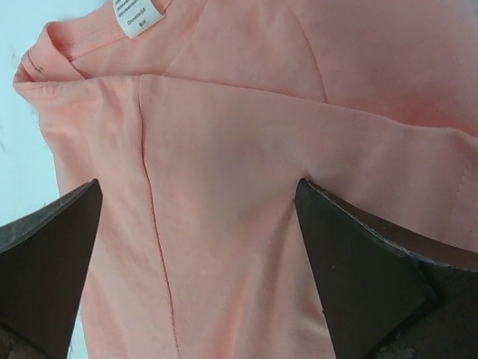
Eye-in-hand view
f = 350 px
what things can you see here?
a pink garment with a small white tag, lying on a pale surface, and two dark gripper fingers.
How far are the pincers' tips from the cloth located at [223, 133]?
approximately 3.0 cm
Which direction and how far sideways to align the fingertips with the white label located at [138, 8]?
left: 3.1 cm
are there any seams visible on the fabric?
yes, there are
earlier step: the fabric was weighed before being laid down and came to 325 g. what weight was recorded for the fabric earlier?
it was 325 g
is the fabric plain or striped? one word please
plain
